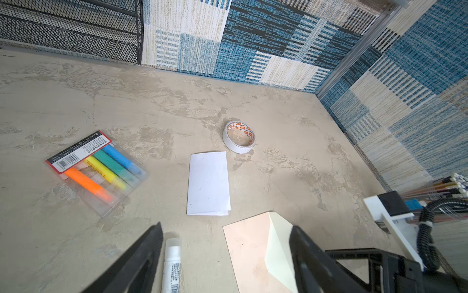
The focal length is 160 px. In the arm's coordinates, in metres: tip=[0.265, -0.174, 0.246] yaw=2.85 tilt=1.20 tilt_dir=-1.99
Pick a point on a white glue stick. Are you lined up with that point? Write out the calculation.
White glue stick: at (171, 271)
Where the gripper would land, going straight down: (178, 272)
Error right in the image ≈ -0.011 m
Error up in the image ≈ 0.001 m
Image right, in the arm's axes = (cos(yaw), sin(yaw)) = (cos(2.85), sin(2.85)) = (-0.958, 0.287)
Image up, in the arm's axes = (-sin(yaw), cos(yaw)) = (-0.287, -0.958)
Move = error right × image right + error up × image up = -0.011 × (-0.958, 0.287) + 0.001 × (-0.287, -0.958) = (0.010, -0.004) m
Target = tip + move = (0.265, -0.174) + (0.010, -0.004) = (0.275, -0.178) m
Length of the move = √(0.010² + (-0.004)²) = 0.011 m
Lined up (within 0.02 m)? 0.011 < 0.02, so yes
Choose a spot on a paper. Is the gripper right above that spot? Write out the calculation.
Paper: at (208, 202)
Where the gripper would land, going straight down: (178, 272)
Error right in the image ≈ 0.040 m
Error up in the image ≈ 0.104 m
Image right, in the arm's axes = (cos(yaw), sin(yaw)) = (cos(2.85), sin(2.85)) = (-0.958, 0.287)
Image up, in the arm's axes = (-sin(yaw), cos(yaw)) = (-0.287, -0.958)
Move = error right × image right + error up × image up = 0.040 × (-0.958, 0.287) + 0.104 × (-0.287, -0.958) = (-0.068, -0.088) m
Target = tip + move = (0.265, -0.174) + (-0.068, -0.088) = (0.197, -0.262) m
Length of the move = √((-0.068)² + (-0.088)²) = 0.111 m
Lined up (within 0.02 m)? 0.111 ≥ 0.02, so no
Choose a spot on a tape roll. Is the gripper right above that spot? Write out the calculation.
Tape roll: at (238, 149)
Where the gripper would land, going straight down: (178, 272)
Error right in the image ≈ 0.108 m
Error up in the image ≈ 0.240 m
Image right, in the arm's axes = (cos(yaw), sin(yaw)) = (cos(2.85), sin(2.85)) = (-0.958, 0.287)
Image up, in the arm's axes = (-sin(yaw), cos(yaw)) = (-0.287, -0.958)
Move = error right × image right + error up × image up = 0.108 × (-0.958, 0.287) + 0.240 × (-0.287, -0.958) = (-0.172, -0.199) m
Target = tip + move = (0.265, -0.174) + (-0.172, -0.199) = (0.093, -0.373) m
Length of the move = √((-0.172)² + (-0.199)²) = 0.263 m
Lined up (within 0.02 m)? 0.263 ≥ 0.02, so no
